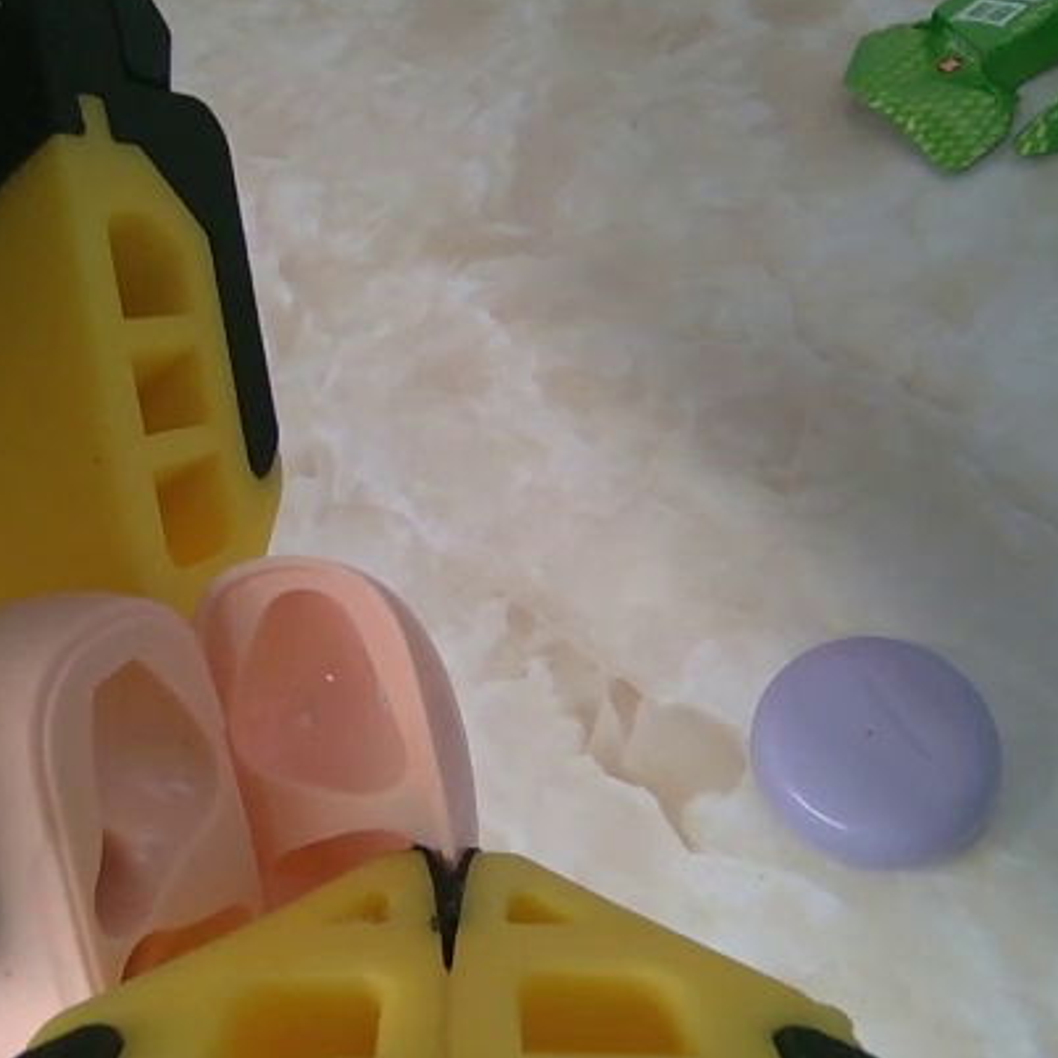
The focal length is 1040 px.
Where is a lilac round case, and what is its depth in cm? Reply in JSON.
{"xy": [877, 751], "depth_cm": 21.0}
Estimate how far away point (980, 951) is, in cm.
20.4
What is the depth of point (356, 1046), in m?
0.071
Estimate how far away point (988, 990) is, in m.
0.200
